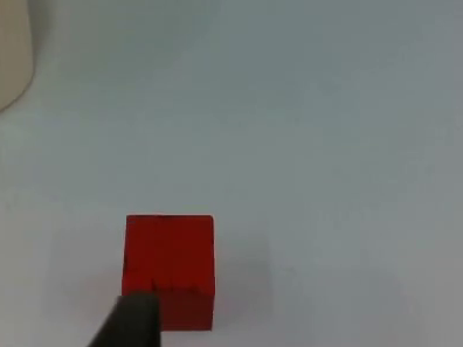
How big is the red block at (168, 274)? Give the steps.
Physical size ≈ 6.6 cm
Endpoints: (168, 215), (168, 330)
Size in pixels = 330 - 215 = 115 px
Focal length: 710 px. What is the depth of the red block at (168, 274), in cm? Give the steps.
Depth = focal length · physical size / size in pixels = 710 · 6.6 / 115 = 40.7 cm
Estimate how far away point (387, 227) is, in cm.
45.9
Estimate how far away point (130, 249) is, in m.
0.384
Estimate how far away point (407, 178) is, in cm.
48.5
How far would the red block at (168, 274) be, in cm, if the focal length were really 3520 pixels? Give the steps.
Depth = focal length · physical size / size in pixels = 3520 · 6.6 / 115 = 202.0 cm
